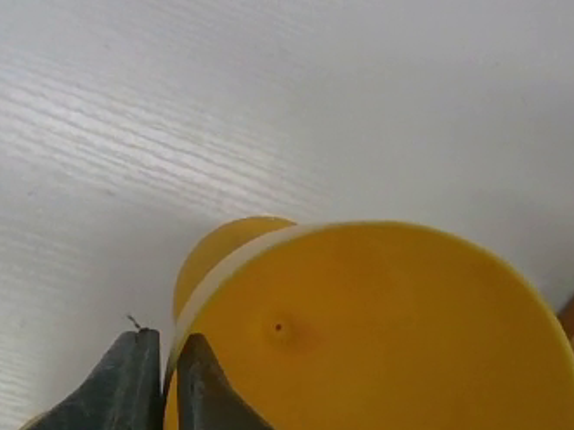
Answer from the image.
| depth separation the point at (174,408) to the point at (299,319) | 8.0cm |
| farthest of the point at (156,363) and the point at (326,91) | The point at (326,91) |
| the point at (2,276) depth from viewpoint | 27.2cm |
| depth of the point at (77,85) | 27.9cm |
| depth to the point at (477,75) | 31.5cm |
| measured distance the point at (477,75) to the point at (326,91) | 6.8cm |
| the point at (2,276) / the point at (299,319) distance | 14.5cm |
